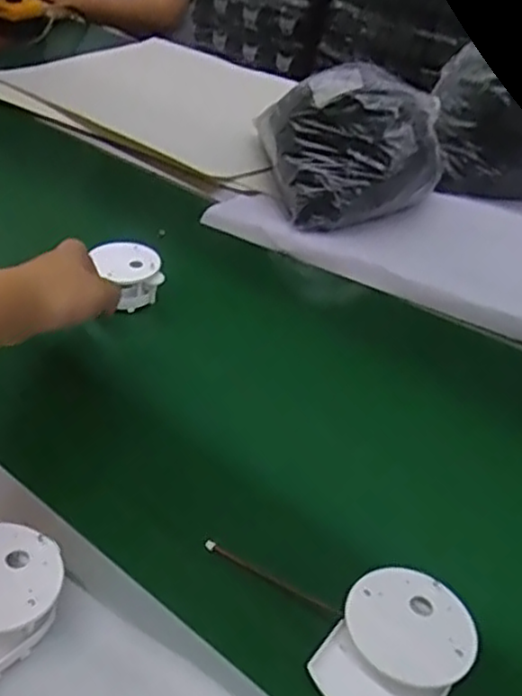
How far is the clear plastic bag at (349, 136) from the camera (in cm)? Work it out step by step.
Edges: (271, 166), (439, 106)
Real size ≈ 19.2 cm
Size in pixels = √((439 - 271)² + (166 - 106)²) = 178 px
Focal length ≈ 700 px
Distance from the camera = focal length × real size / size in pixels = 700 × 19.2 / 178 = 75.5 cm
